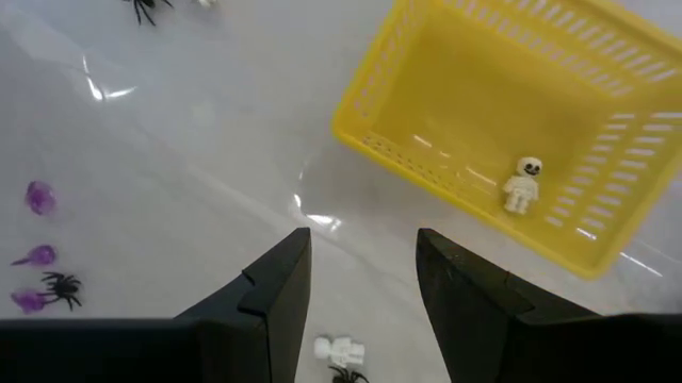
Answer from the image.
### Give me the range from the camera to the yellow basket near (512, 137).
approx. 21.7 cm

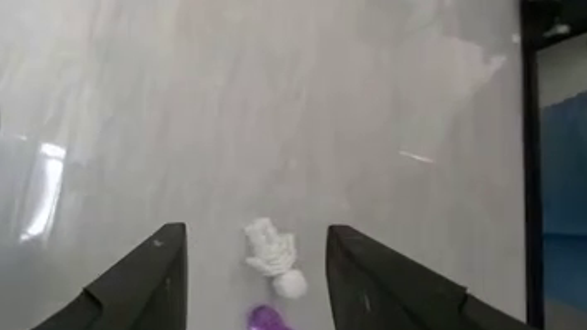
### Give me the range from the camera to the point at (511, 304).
approx. 31.0 cm

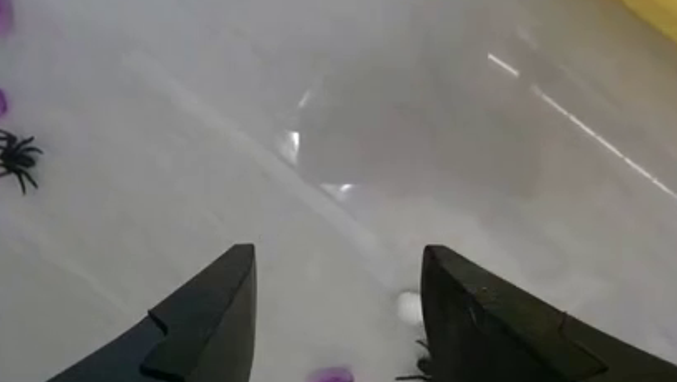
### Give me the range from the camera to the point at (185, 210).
approx. 24.3 cm

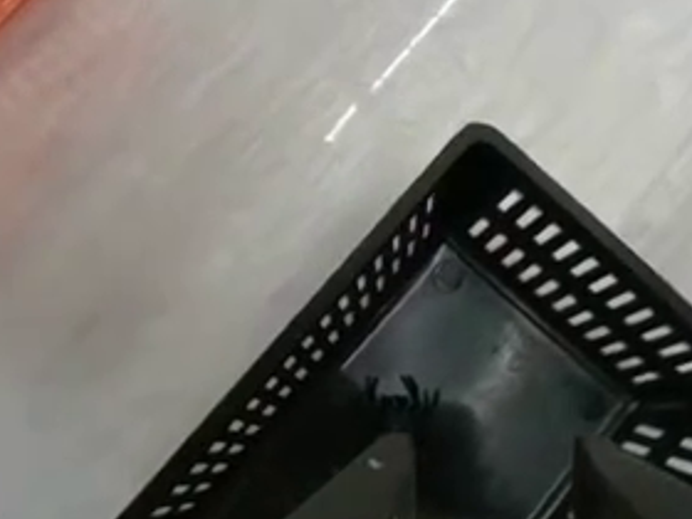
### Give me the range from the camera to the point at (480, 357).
approx. 24.8 cm

